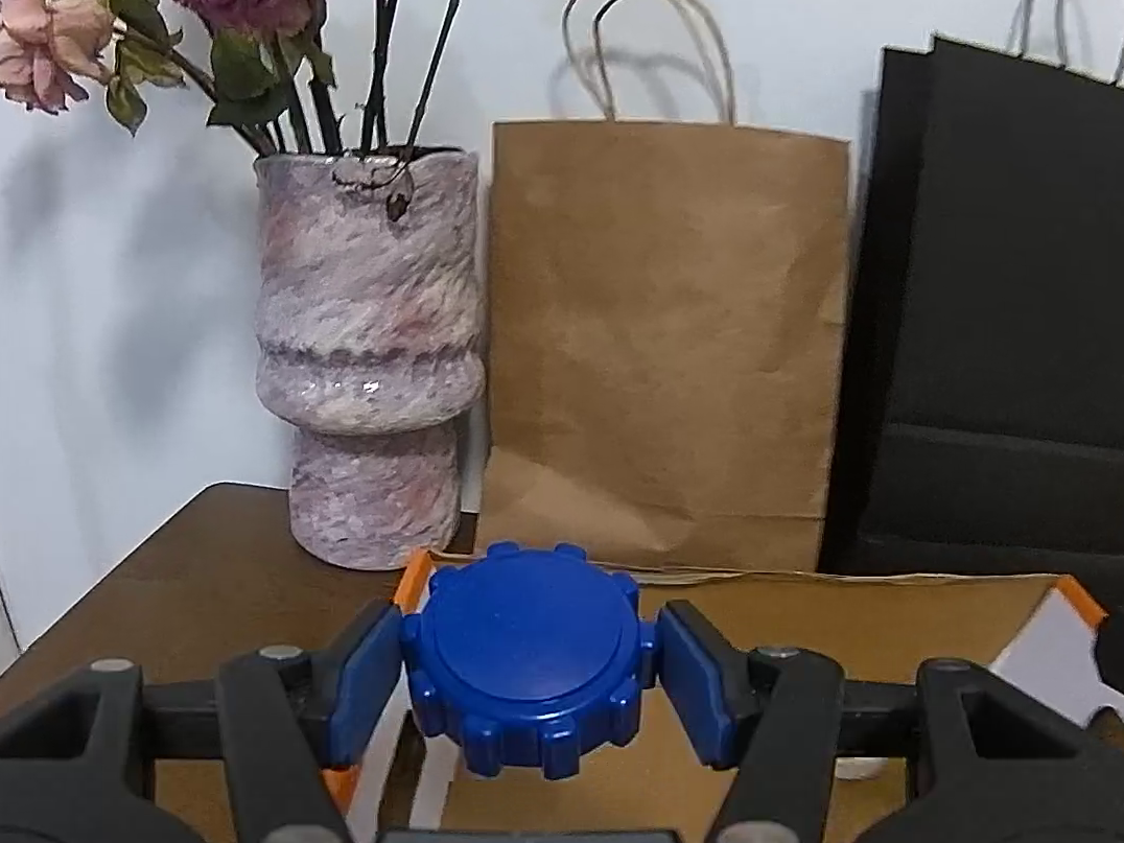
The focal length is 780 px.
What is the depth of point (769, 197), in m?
0.388
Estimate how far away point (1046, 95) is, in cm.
30.0
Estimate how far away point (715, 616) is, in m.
0.345
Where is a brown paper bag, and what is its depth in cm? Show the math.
Pixel: (668, 267)
Edges: (490, 264), (845, 278)
Span in pixels = sqrt((845 - 490)^2 + (278 - 264)^2) = 355 px
Physical span ≈ 20.0 cm
Depth = focal length * physical span / span in pixels = 780 * 20.0 / 355 = 43.9 cm
